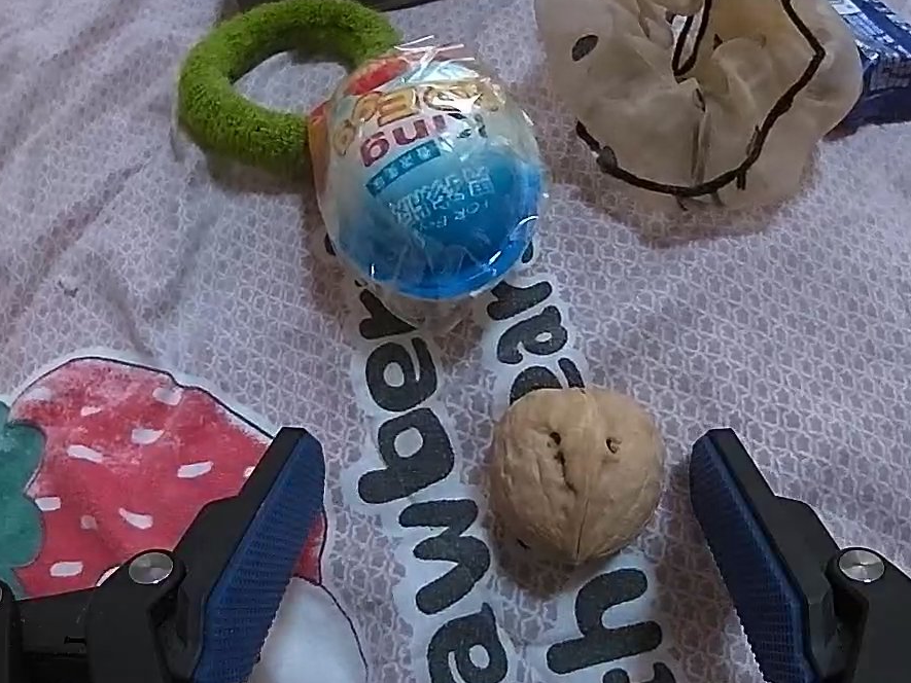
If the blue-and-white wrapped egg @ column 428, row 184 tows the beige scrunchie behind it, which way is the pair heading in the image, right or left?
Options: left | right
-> left
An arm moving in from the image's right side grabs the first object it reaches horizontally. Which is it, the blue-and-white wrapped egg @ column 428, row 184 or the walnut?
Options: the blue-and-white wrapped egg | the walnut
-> the walnut
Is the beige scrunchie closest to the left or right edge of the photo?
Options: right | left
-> right
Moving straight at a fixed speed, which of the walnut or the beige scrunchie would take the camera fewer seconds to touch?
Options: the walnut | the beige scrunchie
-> the walnut
